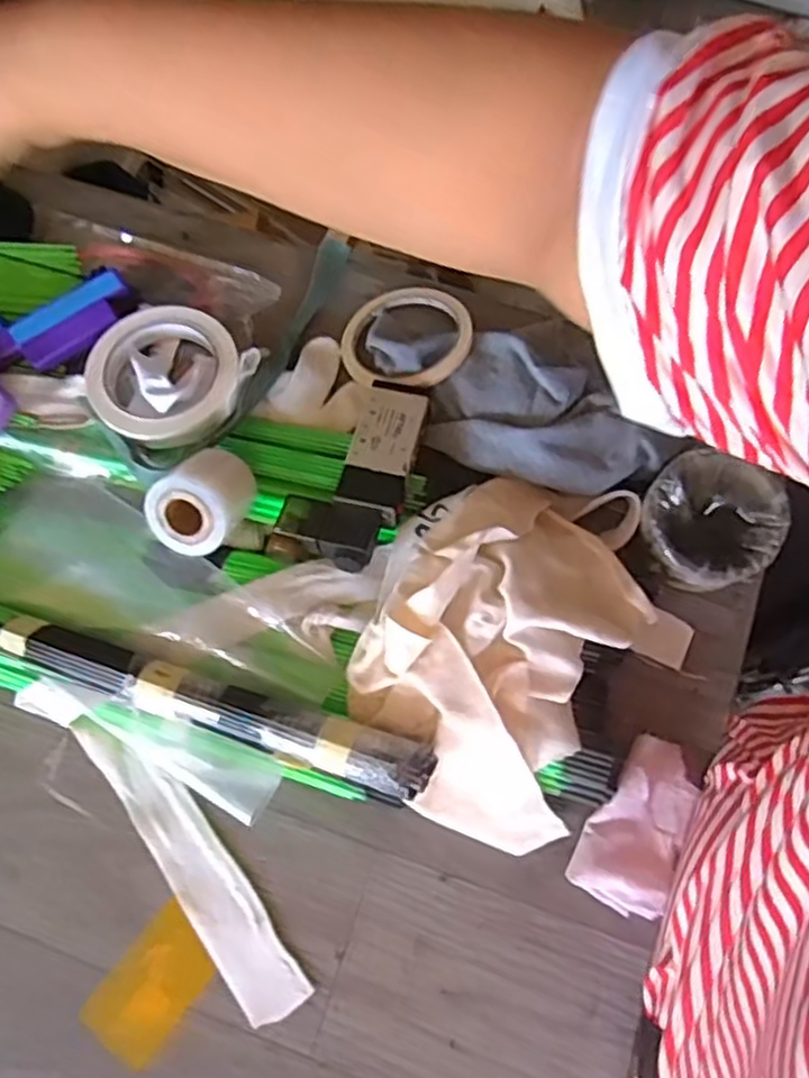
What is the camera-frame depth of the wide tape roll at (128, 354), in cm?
52.0
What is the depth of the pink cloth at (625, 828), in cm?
45.7
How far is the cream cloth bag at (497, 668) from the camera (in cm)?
46.4
